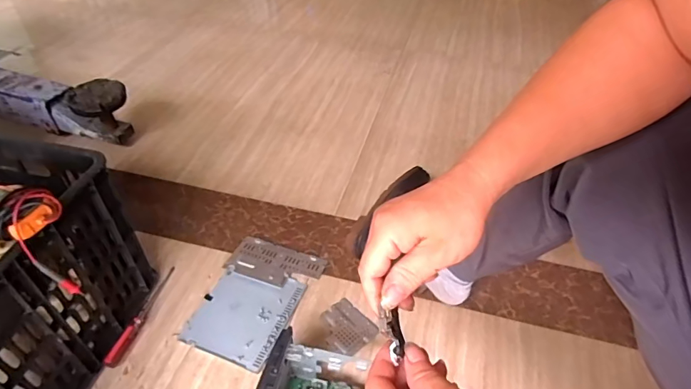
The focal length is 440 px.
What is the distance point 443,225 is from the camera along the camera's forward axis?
321 millimetres

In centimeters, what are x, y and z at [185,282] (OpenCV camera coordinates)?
(-30.1, 16.5, 82.4)

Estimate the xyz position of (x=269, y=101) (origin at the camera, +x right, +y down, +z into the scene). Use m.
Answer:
(-0.217, -0.266, 1.268)

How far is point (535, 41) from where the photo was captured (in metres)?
1.500

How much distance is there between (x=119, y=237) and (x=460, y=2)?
164.4 cm

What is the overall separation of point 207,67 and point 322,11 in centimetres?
58.0

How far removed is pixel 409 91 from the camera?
130.1 centimetres

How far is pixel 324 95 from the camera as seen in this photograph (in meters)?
1.287

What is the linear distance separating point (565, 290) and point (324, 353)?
0.470m

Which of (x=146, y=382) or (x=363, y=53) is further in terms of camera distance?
(x=363, y=53)

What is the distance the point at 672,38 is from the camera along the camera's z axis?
1.062 feet

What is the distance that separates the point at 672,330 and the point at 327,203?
67.8 centimetres

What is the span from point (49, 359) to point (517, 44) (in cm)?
152.5

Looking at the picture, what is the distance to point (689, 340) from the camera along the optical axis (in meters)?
0.352

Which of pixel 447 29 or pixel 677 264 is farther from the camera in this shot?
pixel 447 29

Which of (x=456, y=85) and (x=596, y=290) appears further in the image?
(x=456, y=85)

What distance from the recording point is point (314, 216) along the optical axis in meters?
0.932

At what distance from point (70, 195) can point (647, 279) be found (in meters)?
0.667

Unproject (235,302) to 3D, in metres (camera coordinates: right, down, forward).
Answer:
(-0.197, 0.195, 0.786)

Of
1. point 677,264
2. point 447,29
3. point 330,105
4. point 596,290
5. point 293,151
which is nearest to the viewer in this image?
point 677,264

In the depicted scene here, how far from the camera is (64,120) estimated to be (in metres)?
1.097

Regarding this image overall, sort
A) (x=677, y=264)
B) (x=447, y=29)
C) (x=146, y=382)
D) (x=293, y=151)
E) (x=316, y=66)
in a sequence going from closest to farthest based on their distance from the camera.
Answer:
(x=677, y=264)
(x=146, y=382)
(x=293, y=151)
(x=316, y=66)
(x=447, y=29)

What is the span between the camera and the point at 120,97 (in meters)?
1.019
